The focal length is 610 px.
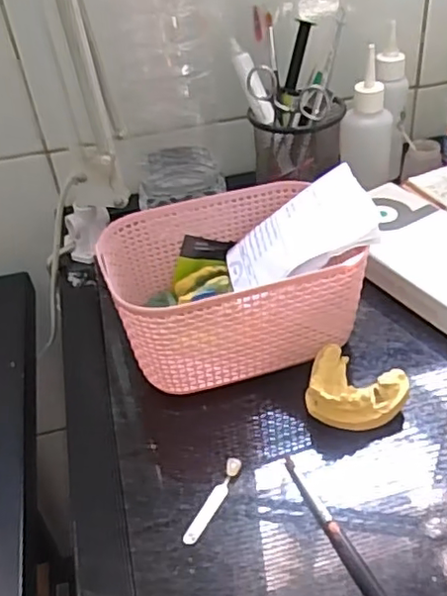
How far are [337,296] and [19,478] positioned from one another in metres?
0.272

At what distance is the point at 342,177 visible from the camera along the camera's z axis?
431mm

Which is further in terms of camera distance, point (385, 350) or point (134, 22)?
point (134, 22)

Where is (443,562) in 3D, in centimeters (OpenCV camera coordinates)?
(11.3, 13.6, 30.4)

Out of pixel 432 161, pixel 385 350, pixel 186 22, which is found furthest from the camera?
pixel 432 161

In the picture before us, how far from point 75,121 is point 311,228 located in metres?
0.231

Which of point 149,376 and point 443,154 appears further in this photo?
point 443,154

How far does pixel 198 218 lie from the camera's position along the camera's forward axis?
460 millimetres

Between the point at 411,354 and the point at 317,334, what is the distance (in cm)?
7.4

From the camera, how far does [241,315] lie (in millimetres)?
372

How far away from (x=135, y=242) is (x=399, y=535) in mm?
265

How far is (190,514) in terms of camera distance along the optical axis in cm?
34.0

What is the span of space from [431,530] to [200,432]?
0.152 metres

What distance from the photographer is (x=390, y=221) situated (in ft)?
1.697

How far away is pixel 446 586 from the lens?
0.969 ft

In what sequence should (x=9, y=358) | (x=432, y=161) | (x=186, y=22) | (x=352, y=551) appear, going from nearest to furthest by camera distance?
(x=352, y=551)
(x=186, y=22)
(x=9, y=358)
(x=432, y=161)

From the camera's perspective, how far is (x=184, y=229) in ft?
1.511

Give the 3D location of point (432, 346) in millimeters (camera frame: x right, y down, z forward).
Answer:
(149, 34, 428)

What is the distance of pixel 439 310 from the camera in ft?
1.436

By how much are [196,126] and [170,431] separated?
0.910ft

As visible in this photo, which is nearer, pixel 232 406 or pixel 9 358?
pixel 232 406

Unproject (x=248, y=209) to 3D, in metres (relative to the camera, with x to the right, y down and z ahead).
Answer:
(0.019, -0.067, 0.468)

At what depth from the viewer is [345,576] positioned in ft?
0.997
